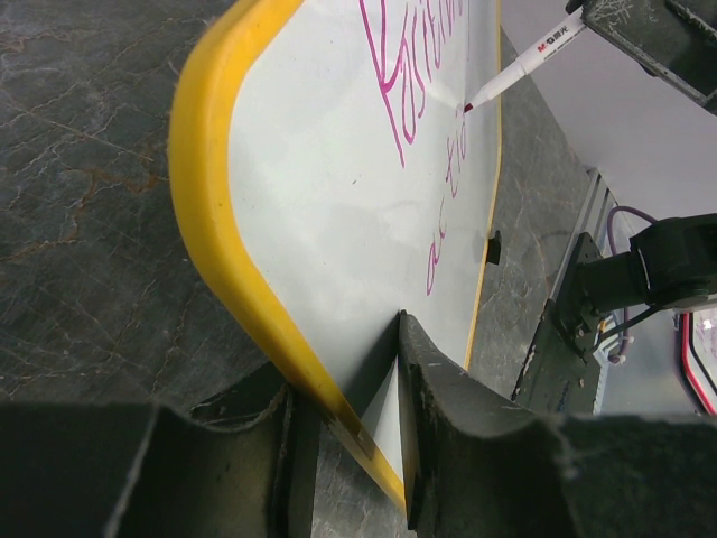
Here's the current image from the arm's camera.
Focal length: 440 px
What is the remaining forward travel for the fingers to reach the marker?
~13.8cm
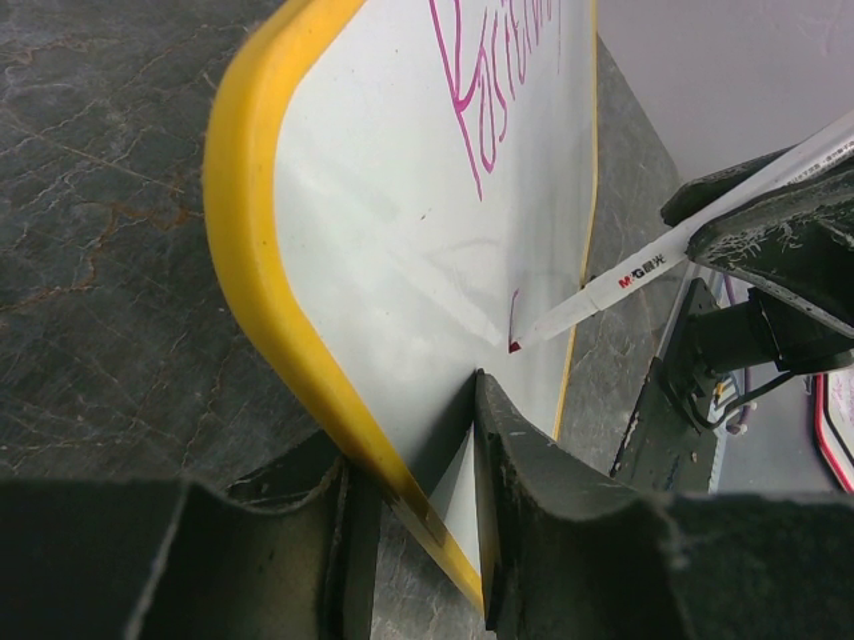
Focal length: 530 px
What is the remaining forward travel for the fingers to reach the marker?
~4.4cm
